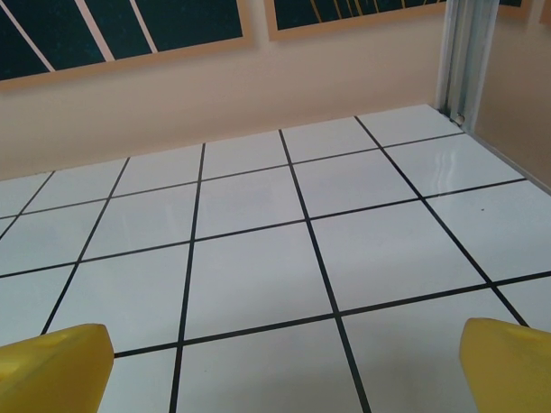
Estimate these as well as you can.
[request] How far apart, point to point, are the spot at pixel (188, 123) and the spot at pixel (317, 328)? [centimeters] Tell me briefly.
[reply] Best guess: 35.1 cm.
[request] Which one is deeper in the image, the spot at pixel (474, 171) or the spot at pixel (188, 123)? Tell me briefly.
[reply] The spot at pixel (188, 123).
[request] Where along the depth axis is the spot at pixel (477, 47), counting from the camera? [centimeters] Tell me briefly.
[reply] It's 43.0 cm away.
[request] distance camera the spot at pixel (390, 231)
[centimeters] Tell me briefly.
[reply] Maybe 27.8 cm.
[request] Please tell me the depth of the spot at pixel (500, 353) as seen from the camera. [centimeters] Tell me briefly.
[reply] Roughly 7.6 cm from the viewpoint.
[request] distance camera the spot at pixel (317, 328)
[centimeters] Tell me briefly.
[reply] 21.7 cm, roughly.
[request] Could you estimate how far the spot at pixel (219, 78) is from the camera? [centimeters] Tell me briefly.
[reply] Approximately 45.3 cm.
